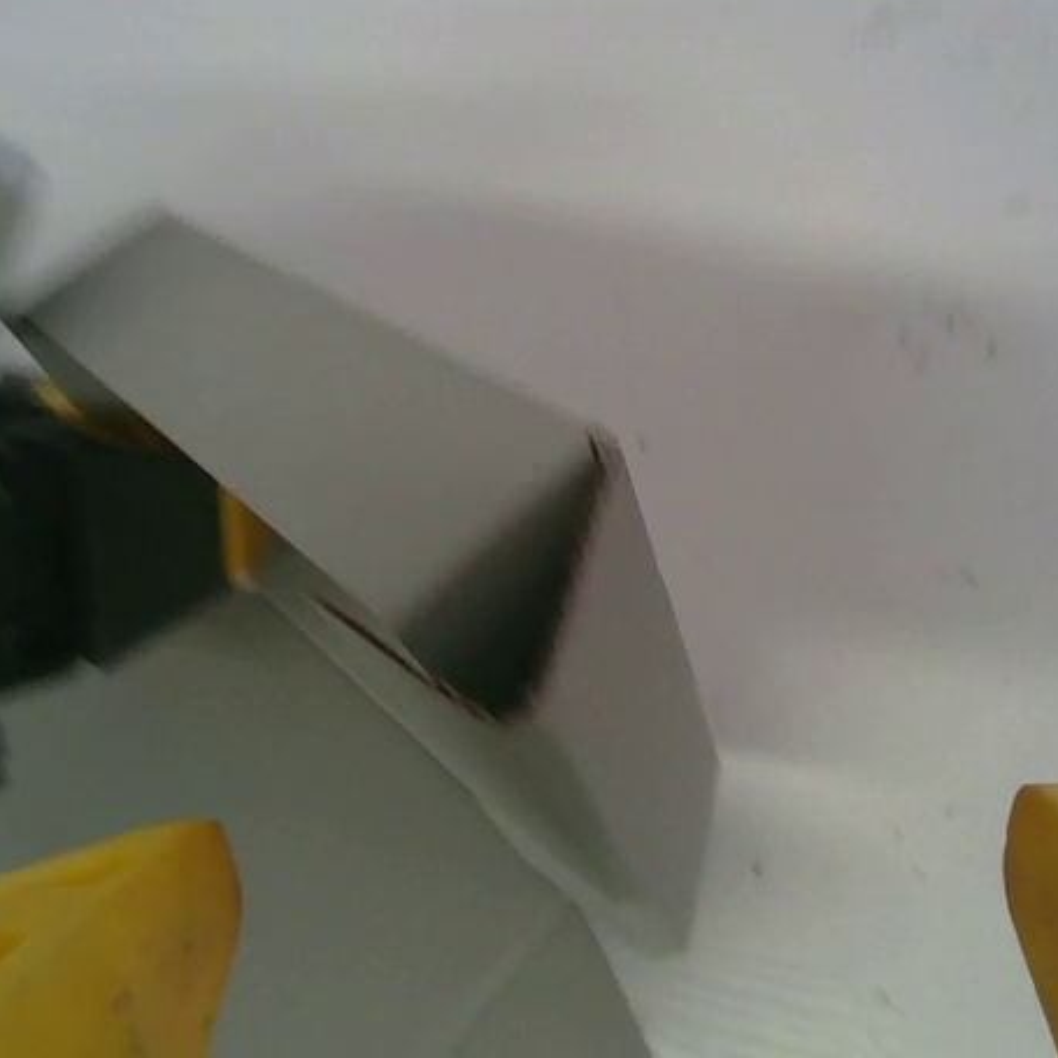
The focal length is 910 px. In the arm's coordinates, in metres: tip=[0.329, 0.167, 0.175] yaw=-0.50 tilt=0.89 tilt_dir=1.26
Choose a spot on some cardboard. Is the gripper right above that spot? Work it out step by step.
Cardboard: pixel (461, 522)
Spot straight below the gripper: (737, 871)
Error right in the picture ~ -0.023 m
Error up in the picture ~ 0.042 m
Picture right, in the arm's axes = (cos(yaw), sin(yaw)) = (cos(-0.50), sin(-0.50)) = (0.878, -0.479)
Picture up, in the arm's axes = (-sin(yaw), cos(yaw)) = (0.479, 0.878)
Move = error right * picture right + error up * picture up = -0.023 * (0.878, -0.479) + 0.042 * (0.479, 0.878) = (0.000, 0.048) m
New position = tip + move = (0.329, 0.167) + (0.000, 0.048) = (0.329, 0.215) m
Distance to move = sqrt(0.000**2 + 0.048**2) = 0.048 m
Lined up (within 0.02 m)? 0.048 >= 0.02, so no
